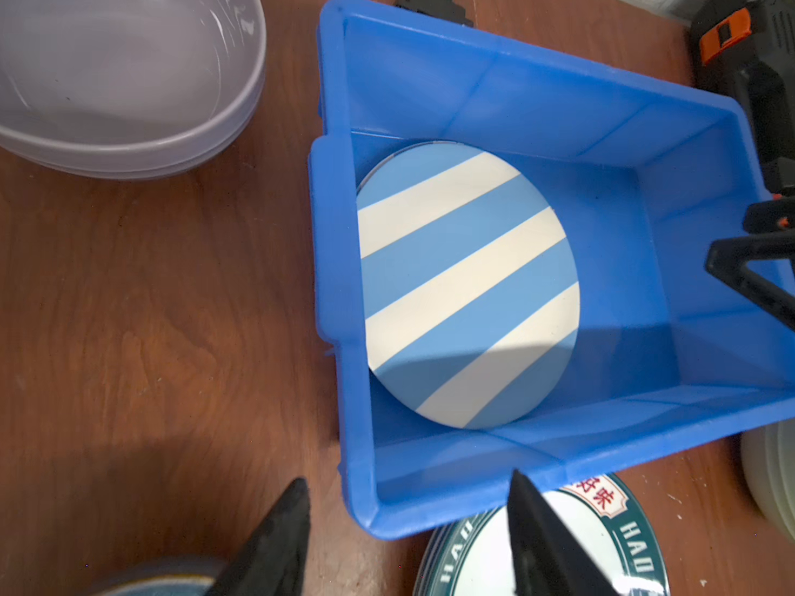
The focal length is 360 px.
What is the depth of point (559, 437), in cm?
22.0
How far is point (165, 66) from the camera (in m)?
0.241
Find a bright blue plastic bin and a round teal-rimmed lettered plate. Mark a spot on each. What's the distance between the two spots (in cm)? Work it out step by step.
Bright blue plastic bin: at (688, 369), depth ≈ 35.2 cm
Round teal-rimmed lettered plate: at (469, 565), depth ≈ 23.6 cm
Offset across the image ≈ 24.9 cm
Depth offset = 35.2 − 23.6 = 11.6 cm
Distance = √(offset across the image² + depth offset²) = √(24.9² + 11.6²) = 27.5 cm
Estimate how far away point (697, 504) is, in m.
0.344
